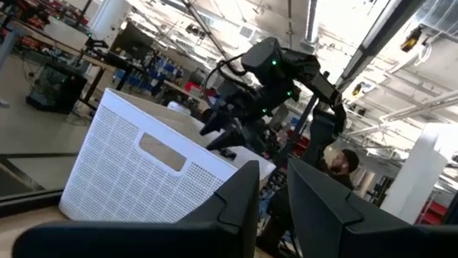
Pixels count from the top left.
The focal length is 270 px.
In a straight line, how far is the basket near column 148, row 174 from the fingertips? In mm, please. 349 mm
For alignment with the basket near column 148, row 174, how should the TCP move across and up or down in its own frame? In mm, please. left by 161 mm / down by 160 mm
